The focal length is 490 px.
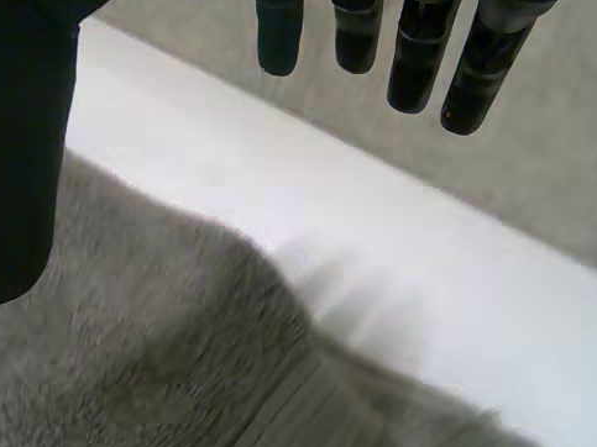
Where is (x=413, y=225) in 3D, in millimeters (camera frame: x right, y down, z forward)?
(109, 2, 477)

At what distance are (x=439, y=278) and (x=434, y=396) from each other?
117mm

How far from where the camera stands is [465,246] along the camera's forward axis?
0.473 metres

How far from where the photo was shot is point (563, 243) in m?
0.508

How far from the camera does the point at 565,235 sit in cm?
50.5

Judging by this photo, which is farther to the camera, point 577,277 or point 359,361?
point 577,277

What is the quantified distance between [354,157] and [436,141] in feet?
0.290

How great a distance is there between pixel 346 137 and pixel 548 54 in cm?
21.2

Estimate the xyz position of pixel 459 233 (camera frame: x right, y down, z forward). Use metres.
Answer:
(0.156, 0.011, 0.488)

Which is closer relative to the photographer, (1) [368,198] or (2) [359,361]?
(2) [359,361]

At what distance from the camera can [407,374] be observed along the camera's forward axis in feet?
1.134

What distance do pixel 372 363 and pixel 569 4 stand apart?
36.5 cm

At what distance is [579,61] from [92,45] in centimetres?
54.3

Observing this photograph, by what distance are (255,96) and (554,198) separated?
0.351m

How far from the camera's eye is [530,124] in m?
0.492

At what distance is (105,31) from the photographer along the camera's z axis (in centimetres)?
65.8

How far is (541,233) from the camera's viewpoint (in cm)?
51.4

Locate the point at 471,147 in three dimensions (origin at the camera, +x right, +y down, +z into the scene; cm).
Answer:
(17.8, -7.8, 52.2)

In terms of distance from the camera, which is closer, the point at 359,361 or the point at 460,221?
the point at 359,361

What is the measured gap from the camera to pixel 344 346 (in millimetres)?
344

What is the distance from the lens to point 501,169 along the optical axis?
0.514 metres
